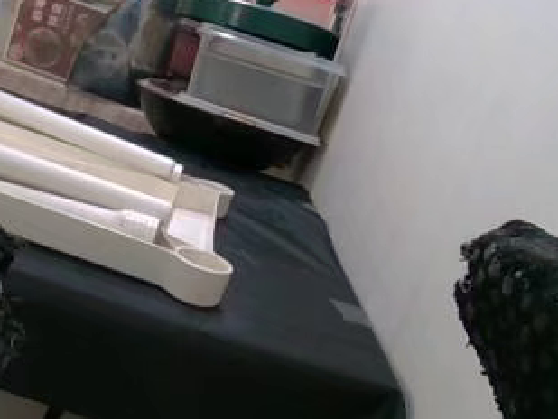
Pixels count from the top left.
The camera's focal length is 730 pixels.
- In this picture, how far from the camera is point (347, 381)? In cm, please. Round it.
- About 60 centimetres from the camera.
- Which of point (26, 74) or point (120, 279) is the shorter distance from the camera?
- It looks like point (120, 279) is nearer.
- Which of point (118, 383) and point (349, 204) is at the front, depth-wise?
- Point (118, 383), by the look of it.
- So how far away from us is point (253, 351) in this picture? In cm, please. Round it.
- Somewhere near 59 centimetres.
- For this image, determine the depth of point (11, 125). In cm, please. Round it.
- Point (11, 125) sits about 91 centimetres away.
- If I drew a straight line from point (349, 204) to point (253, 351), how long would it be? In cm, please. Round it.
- Around 47 centimetres, point to point.
